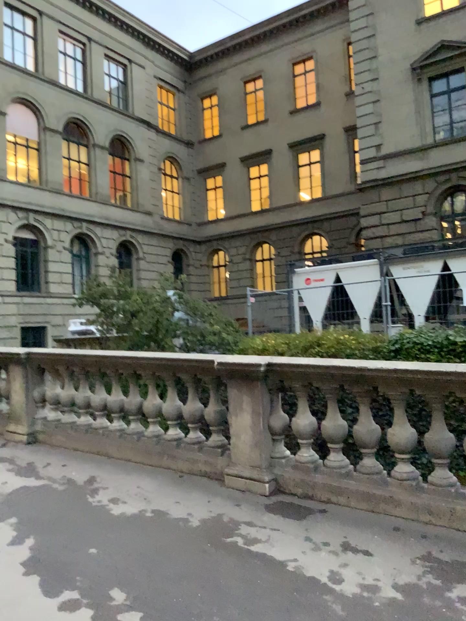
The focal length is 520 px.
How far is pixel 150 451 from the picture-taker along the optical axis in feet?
16.2

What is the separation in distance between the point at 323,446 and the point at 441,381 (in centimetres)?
107

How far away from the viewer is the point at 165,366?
482 cm

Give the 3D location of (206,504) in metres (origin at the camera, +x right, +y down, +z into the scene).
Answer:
(-0.19, 1.51, 3.90)

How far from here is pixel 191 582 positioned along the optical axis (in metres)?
2.84

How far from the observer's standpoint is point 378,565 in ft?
9.64

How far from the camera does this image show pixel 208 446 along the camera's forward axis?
4.74 m

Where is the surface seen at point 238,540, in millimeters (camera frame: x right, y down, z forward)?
(37, 1510, 3291)

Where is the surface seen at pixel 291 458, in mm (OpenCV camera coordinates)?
(469, 1224, 4090)

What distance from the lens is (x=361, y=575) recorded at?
285 cm

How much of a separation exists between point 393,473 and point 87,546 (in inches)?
83.3

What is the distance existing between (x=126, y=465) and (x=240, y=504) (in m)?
1.50

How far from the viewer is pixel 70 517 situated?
3.76m

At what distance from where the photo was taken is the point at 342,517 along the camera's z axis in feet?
11.8

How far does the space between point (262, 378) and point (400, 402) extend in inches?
43.8

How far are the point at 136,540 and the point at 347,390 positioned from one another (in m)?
1.79

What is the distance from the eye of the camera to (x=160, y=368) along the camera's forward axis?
4.87m
